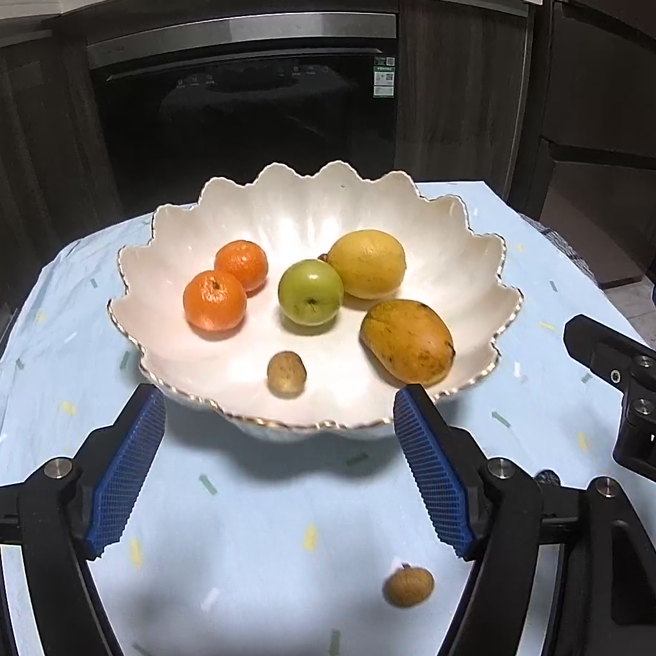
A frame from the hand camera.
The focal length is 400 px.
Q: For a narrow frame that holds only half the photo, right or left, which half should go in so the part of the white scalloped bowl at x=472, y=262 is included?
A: Right
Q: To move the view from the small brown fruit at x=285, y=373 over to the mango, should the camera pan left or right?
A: Right
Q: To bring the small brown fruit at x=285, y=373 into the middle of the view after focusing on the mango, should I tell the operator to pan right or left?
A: Left
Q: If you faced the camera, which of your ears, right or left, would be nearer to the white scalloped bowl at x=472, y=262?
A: Left
